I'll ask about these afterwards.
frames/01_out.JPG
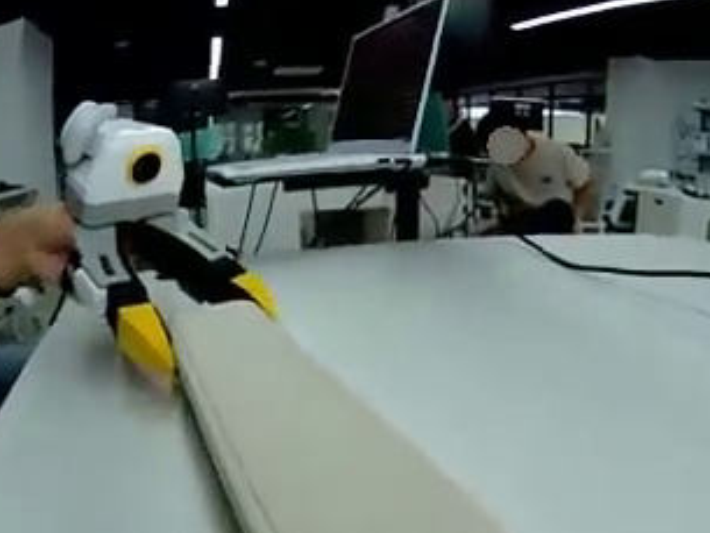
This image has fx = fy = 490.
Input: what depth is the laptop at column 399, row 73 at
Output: Approx. 70.5cm.
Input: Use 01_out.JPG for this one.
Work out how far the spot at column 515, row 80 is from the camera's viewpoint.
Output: Approx. 579.7cm.
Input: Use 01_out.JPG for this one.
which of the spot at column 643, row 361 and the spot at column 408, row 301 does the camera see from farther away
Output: The spot at column 408, row 301.
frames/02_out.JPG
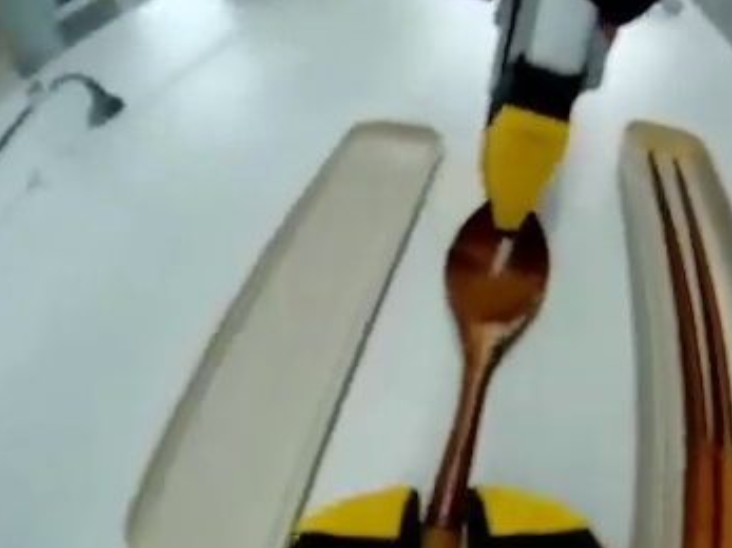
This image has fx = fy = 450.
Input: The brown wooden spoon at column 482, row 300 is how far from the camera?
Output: Approx. 15.1cm.
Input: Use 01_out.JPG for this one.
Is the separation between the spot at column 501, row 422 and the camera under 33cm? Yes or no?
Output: Yes.
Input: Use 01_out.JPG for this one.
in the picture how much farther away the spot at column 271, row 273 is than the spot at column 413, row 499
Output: Approx. 42.5cm.
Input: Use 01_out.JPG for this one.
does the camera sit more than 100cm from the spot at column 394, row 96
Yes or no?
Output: No.
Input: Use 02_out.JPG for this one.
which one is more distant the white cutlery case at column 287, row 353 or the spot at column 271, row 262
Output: The spot at column 271, row 262.
